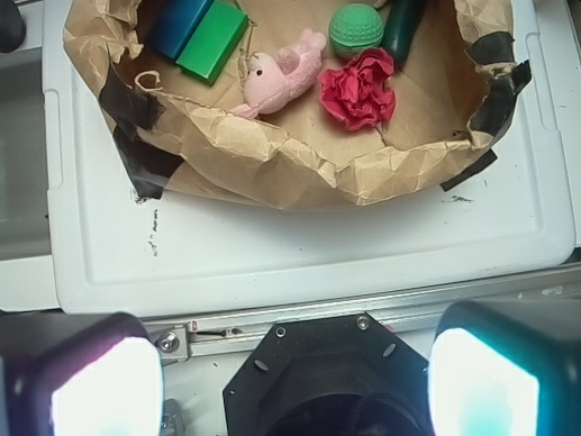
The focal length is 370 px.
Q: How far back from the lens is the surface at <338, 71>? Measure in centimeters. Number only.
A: 27.5
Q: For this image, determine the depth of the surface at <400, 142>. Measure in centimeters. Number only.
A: 28.2
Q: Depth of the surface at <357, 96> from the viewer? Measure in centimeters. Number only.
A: 26.6
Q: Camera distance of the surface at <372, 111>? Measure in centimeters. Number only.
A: 27.1
